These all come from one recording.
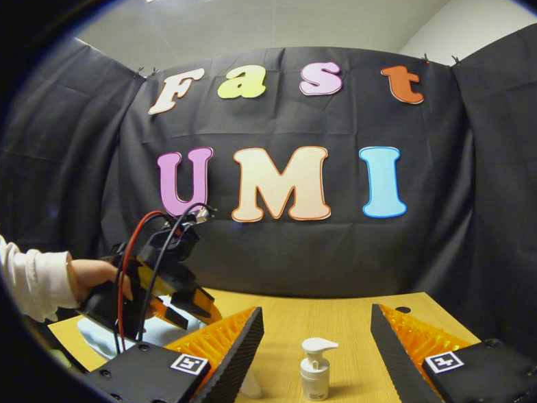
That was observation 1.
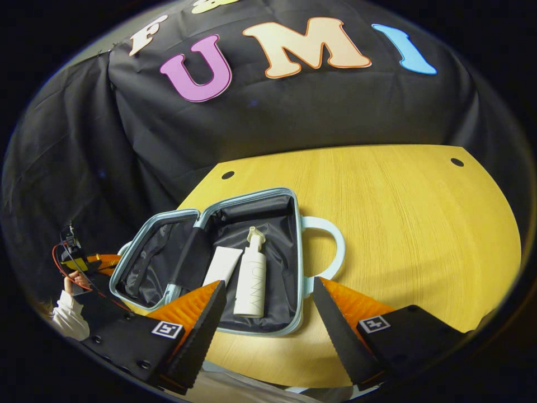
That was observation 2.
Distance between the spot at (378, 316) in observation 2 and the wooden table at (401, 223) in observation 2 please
About 33.2 centimeters apart.

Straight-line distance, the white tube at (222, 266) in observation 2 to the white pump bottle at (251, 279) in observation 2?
10.3 centimeters or so.

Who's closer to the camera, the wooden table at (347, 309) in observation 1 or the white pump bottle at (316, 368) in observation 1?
The white pump bottle is in front.

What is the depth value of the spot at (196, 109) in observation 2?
Depth: 64.1 centimeters.

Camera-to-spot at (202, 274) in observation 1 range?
Its depth is about 92.5 centimeters.

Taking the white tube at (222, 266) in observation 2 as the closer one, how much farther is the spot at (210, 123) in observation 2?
The spot at (210, 123) in observation 2 sits 32.9 centimeters further back.

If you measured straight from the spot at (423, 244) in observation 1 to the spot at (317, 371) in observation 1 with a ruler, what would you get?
Roughly 76.5 centimeters.

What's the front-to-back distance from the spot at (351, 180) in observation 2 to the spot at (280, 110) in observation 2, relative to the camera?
My estimate is 11.8 centimeters.

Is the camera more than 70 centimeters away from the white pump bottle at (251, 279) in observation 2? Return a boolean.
False

